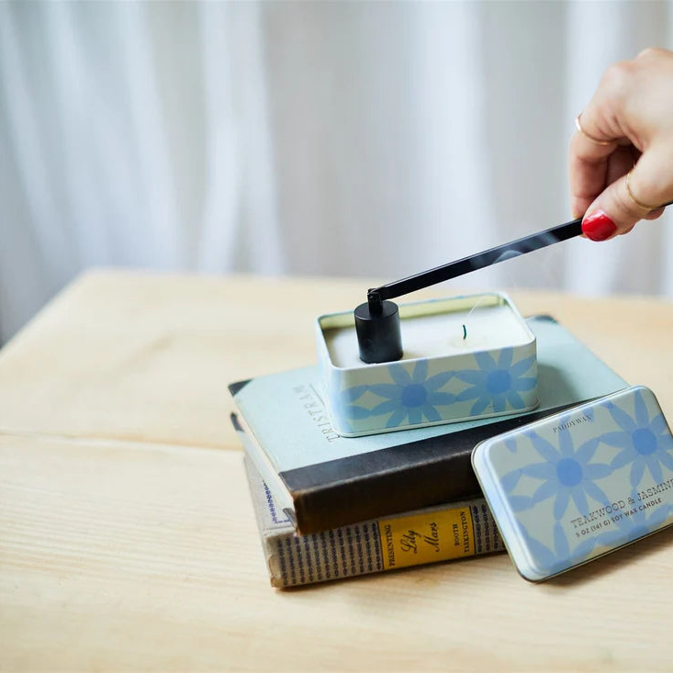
In camera coordinates, the book with striped spine near column 364, row 538 has a depth of 27.9 inches.
The maximum extent of the hardcover book with blue cover near column 399, row 455 is roughly 8.3 inches.
